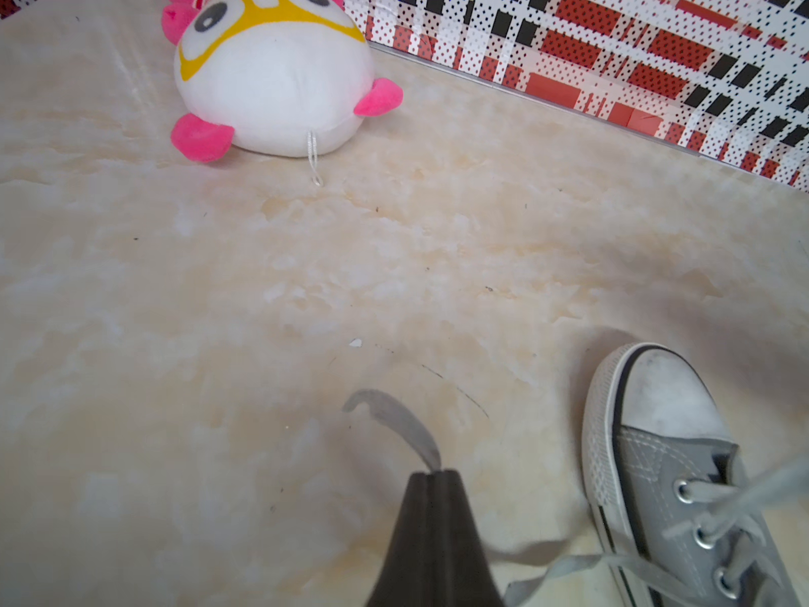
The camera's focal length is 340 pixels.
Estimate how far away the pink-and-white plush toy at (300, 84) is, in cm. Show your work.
Real size ≈ 13.7 cm
Edges: (176, 84), (395, 84)
Apparent size = 395 - 176 = 219 px
Distance from the camera = focal length · real size / apparent size = 340 · 13.7 / 219 = 21.3 cm
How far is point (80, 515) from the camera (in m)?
0.139
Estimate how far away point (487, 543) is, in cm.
16.6
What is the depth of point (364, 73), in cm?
23.4
